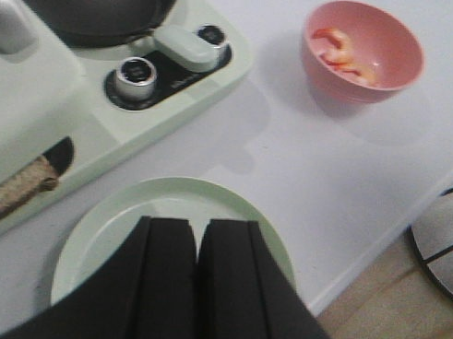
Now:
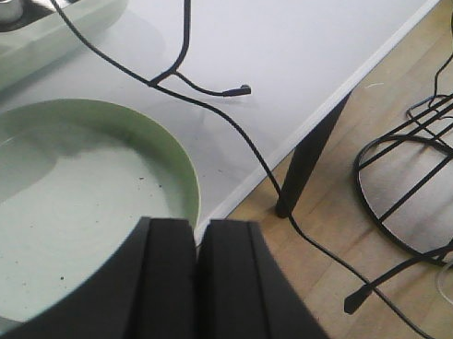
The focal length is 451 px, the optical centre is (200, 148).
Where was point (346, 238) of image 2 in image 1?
[389, 273]
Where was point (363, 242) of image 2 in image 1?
[405, 281]
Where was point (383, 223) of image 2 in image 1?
[429, 265]
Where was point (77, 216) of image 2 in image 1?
hidden
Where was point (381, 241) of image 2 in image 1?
[424, 283]
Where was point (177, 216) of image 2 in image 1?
hidden
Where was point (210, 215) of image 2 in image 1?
hidden
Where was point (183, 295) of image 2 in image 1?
on the gripper
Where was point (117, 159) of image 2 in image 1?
hidden
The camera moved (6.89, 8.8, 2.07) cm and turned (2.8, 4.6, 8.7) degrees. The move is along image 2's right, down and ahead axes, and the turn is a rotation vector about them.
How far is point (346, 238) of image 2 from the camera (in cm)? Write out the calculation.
Match in image 1: (389, 273)
Lens distortion: small
With the camera's turn undone = (389, 273) rotated by (-2.8, -4.6, -8.7) degrees = (368, 266)
Shift in y = 266 - 238 = 28 px
Pixels from centre = 266 - 148 = 118 px
Depth = (focal length × move down - pixels from centre × move ahead) / shift = (451 × 8.8 - 118 × 2.07) / 28 = (3968.8 - 244.26) / 28 = 3724.54 / 28 = 133.0 cm
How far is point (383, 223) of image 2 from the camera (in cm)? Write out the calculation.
Match in image 1: (429, 265)
Lens distortion: small
With the camera's turn undone = (429, 265) rotated by (-2.8, -4.6, -8.7) degrees = (404, 251)
Shift in y = 251 - 223 = 28 px
Pixels from centre = 251 - 148 = 103 px
Depth = (focal length × move down - pixels from centre × move ahead) / shift = (451 × 8.8 - 103 × 2.07) / 28 = (3968.8 - 213.21) / 28 = 3755.59 / 28 = 134.1 cm
